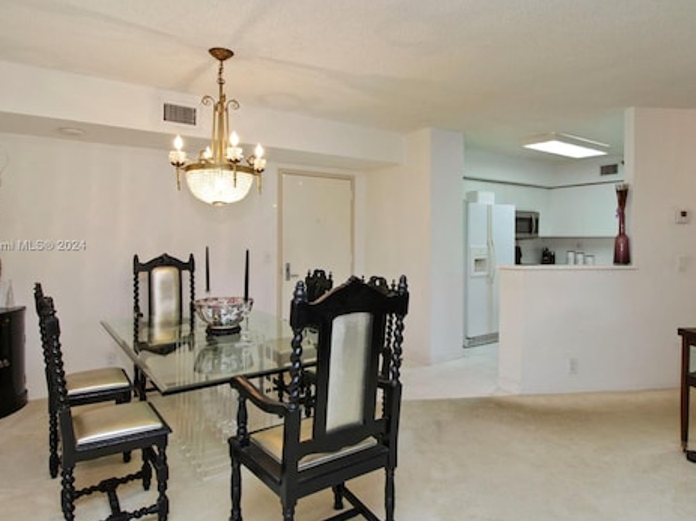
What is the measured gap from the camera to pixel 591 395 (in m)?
3.91

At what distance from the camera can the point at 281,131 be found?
431 cm

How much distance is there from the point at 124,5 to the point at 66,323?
2.76 m

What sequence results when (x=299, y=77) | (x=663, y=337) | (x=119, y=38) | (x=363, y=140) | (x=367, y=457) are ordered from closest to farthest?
(x=367, y=457), (x=119, y=38), (x=299, y=77), (x=663, y=337), (x=363, y=140)

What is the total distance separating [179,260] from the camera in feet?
13.7

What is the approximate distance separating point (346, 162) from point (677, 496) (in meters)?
3.92

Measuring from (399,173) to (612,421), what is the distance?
3.15 m

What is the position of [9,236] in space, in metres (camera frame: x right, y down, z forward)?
(-2.63, -0.19, 3.89)

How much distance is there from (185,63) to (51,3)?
2.84 ft

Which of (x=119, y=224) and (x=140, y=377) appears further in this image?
(x=119, y=224)

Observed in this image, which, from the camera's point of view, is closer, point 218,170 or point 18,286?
point 218,170

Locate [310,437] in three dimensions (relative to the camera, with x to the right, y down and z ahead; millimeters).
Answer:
(-138, 675, 1855)

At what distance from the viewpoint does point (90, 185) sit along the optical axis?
163 inches

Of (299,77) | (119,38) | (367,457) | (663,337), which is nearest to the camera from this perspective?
(367,457)

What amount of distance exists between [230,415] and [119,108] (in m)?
2.38

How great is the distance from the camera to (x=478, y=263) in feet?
18.4

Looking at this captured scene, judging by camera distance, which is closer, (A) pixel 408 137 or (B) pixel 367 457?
(B) pixel 367 457

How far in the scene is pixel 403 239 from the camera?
522 cm

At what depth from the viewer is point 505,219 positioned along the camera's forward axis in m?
5.86

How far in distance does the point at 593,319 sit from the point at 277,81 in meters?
3.23

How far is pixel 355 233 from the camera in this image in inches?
223

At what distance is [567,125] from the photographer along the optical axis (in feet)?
15.3

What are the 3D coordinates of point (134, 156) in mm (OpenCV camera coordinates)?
(-1869, -917, 4303)
